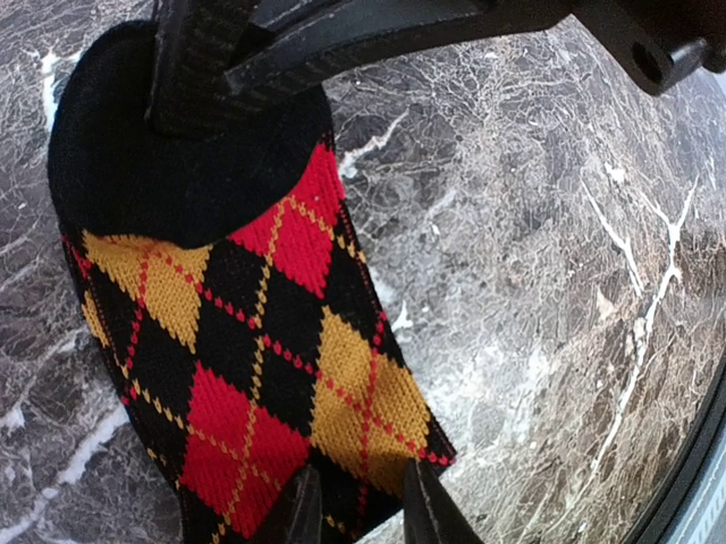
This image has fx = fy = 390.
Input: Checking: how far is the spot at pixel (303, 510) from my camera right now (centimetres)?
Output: 6.7 cm.
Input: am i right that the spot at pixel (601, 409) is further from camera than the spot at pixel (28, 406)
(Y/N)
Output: Y.
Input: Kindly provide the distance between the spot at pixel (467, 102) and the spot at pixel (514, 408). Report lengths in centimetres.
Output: 12.7 cm.
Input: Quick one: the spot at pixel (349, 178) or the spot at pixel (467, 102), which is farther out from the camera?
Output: The spot at pixel (467, 102).
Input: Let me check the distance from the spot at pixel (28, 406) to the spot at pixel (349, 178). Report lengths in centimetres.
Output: 13.0 cm.
